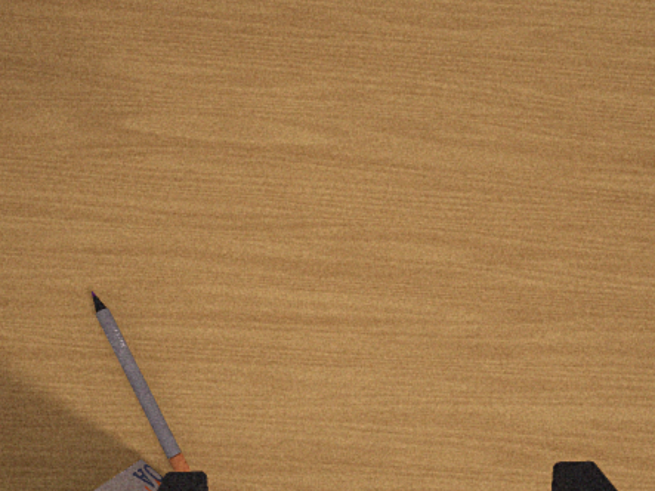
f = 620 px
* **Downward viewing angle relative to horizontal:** 74 degrees
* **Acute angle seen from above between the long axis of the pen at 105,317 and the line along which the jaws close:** 63 degrees
